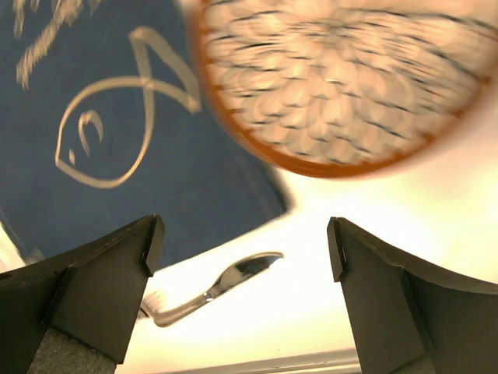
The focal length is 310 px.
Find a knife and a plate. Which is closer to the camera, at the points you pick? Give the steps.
Knife: pixel (226, 282), depth: about 34.1 cm
Plate: pixel (334, 86), depth: about 23.7 cm
Depths: 23.7 < 34.1
Closer to the camera: plate
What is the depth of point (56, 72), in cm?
34.3
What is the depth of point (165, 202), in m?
0.336
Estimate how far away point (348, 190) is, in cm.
25.8
